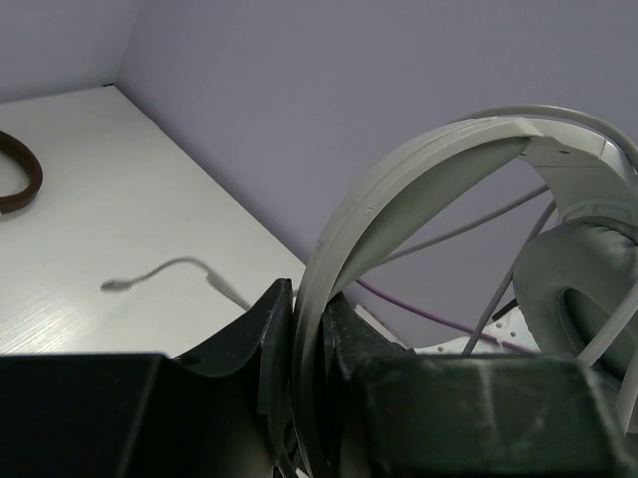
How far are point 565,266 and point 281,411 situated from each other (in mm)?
136

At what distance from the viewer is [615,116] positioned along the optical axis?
0.562m

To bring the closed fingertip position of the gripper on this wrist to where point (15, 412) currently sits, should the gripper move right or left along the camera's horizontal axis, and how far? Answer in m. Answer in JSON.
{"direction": "left", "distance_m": 0.018}

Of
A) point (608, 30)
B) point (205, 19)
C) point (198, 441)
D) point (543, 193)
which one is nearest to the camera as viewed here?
point (198, 441)

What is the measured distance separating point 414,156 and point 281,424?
0.285ft

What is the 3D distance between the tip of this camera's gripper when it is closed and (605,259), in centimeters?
11.8

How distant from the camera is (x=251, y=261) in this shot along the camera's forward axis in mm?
776

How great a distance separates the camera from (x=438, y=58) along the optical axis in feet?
1.996

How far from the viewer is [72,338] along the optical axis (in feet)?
1.639

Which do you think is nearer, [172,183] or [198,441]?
[198,441]

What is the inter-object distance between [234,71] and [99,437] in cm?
79.7

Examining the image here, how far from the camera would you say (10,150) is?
0.577 metres

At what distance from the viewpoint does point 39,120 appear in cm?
65.8

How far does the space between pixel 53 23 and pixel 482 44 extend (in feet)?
2.212

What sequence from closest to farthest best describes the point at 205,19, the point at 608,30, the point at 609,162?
the point at 609,162 < the point at 608,30 < the point at 205,19

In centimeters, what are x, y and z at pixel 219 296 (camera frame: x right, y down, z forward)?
(-17.8, 9.0, 68.0)

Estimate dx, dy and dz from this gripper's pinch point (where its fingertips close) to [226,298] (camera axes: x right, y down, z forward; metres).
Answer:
(-0.162, 0.078, 0.537)

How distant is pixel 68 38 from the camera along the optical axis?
0.660 meters

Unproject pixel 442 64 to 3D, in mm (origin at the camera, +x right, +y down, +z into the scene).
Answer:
(189, -284, 610)

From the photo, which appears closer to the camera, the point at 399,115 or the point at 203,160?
the point at 399,115

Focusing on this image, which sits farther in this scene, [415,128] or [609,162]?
[415,128]

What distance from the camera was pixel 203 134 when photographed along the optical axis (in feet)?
2.703

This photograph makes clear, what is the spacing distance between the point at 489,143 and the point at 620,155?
0.056m

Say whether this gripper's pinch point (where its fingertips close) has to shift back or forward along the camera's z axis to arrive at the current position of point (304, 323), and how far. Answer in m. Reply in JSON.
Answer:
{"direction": "back", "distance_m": 0.037}

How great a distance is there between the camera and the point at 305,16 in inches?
25.46

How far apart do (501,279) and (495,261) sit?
0.041m

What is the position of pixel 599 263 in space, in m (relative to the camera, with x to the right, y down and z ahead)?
(0.111, 0.008, 0.154)
